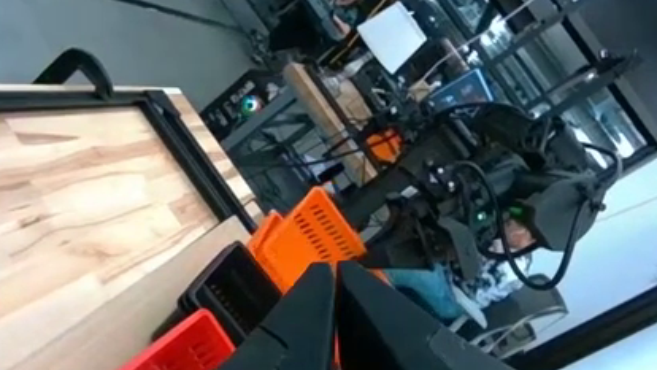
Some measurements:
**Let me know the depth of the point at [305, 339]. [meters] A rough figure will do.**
around 0.07 m

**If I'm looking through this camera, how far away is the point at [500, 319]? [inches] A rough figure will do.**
around 101 in

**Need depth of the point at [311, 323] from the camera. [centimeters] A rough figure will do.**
around 8 cm

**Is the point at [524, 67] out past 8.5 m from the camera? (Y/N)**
N

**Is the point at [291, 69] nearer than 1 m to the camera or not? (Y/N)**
N

